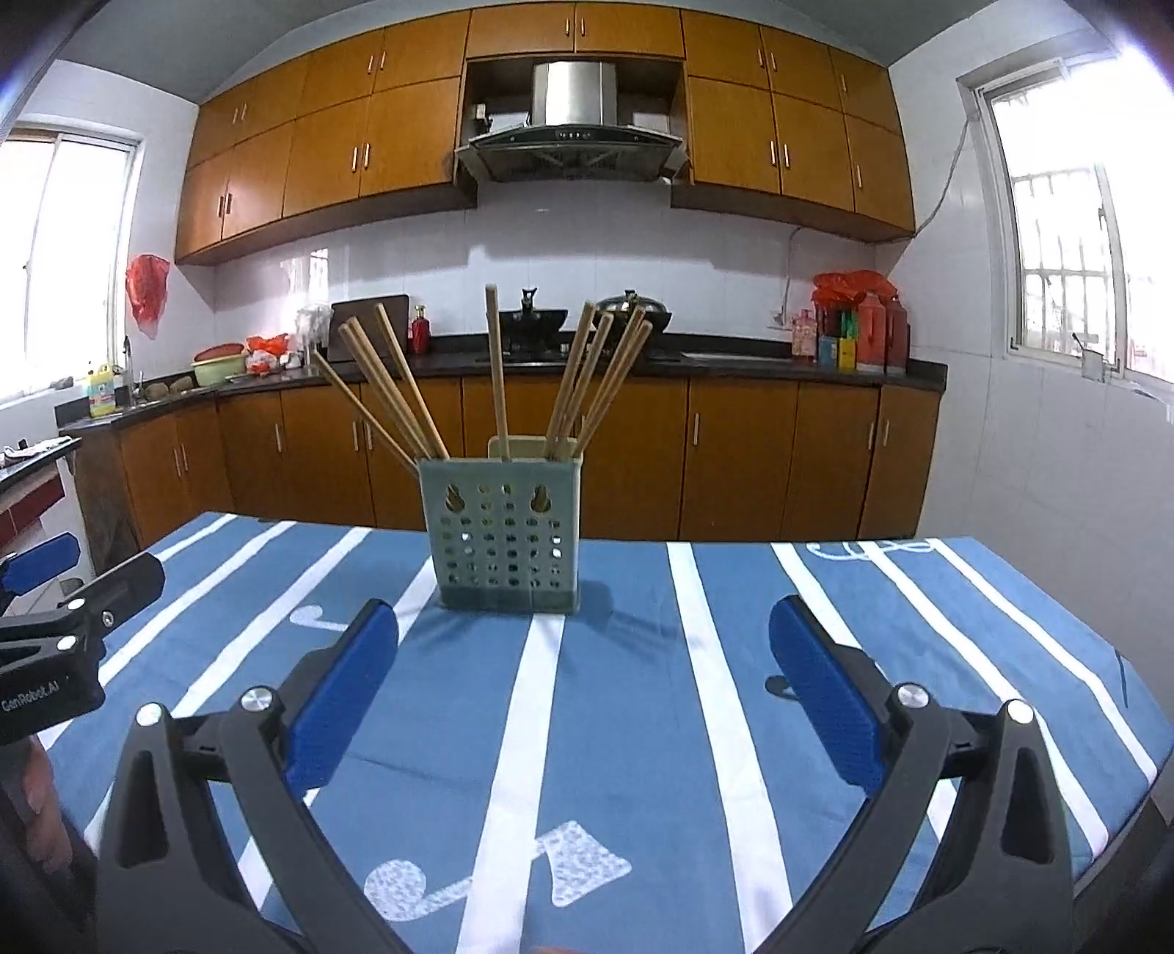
Input: the pale green perforated utensil holder, width
I need it in inches.
Output: 5 inches
Input: Say how far the chopstick located at 352,332 is from the pale green perforated utensil holder located at 503,521. I need it in inches.
Output: 7 inches
Input: Can you tell me whether the chopstick located at 352,332 or the thin wooden stick located at 442,448 is closer to the camera?
Output: the chopstick
